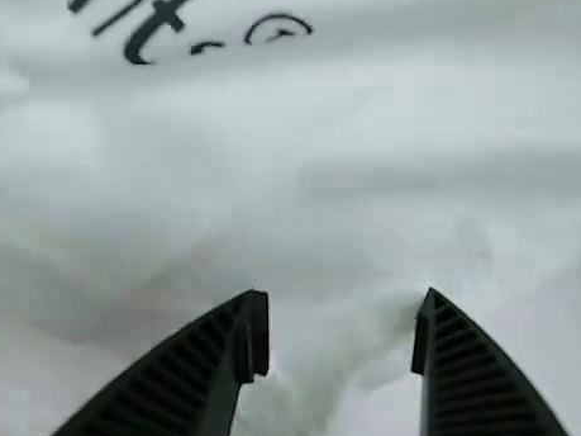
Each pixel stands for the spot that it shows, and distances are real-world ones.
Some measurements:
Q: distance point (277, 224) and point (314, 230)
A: 0.9 centimetres
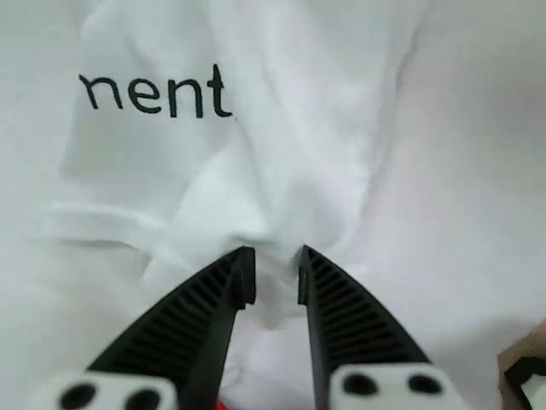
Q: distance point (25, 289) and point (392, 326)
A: 20.8 centimetres
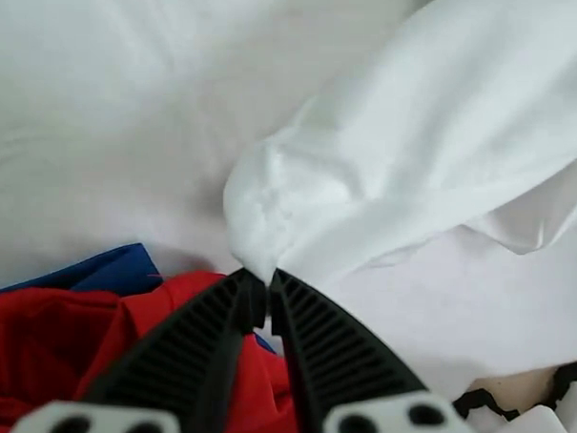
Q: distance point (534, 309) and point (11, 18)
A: 25.2 centimetres
